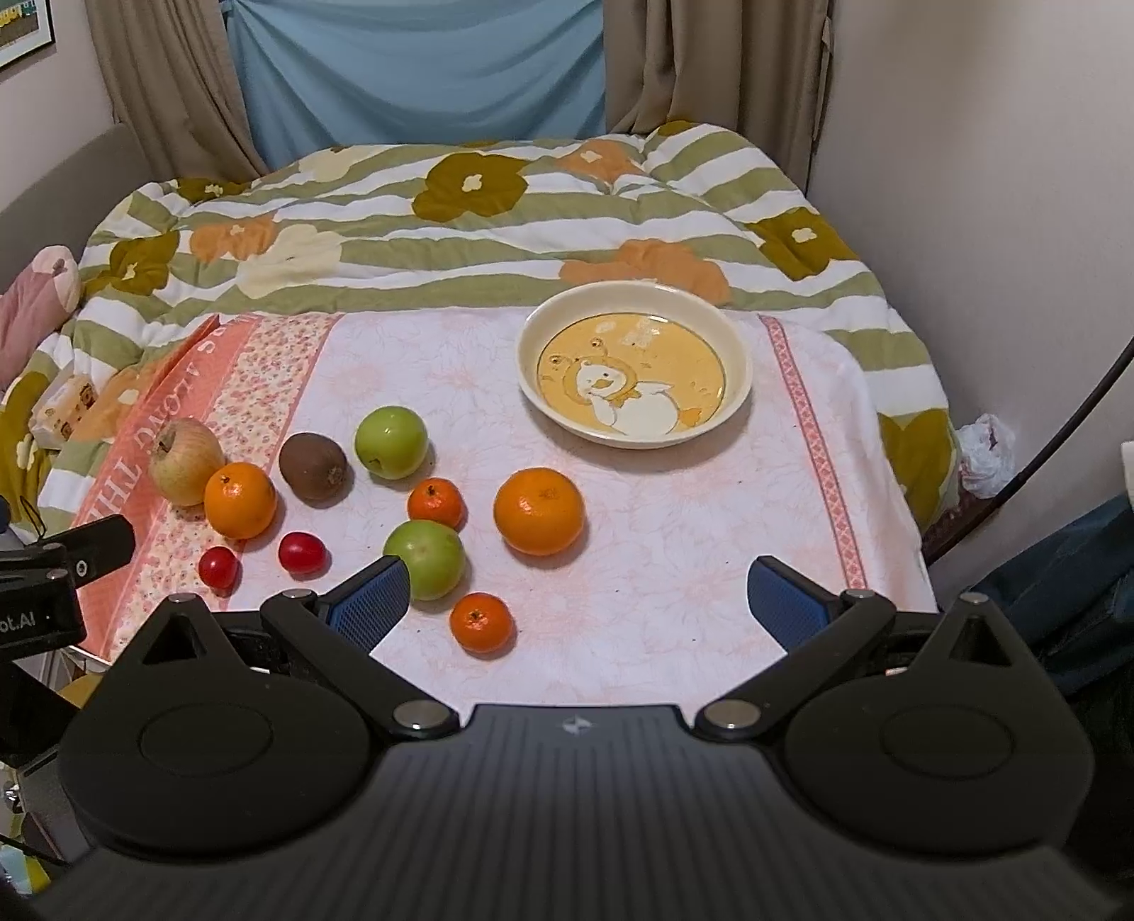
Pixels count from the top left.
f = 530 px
the small tangerine width estimate (cm): 4.1
the bowl depth from viewpoint (cm): 43.7
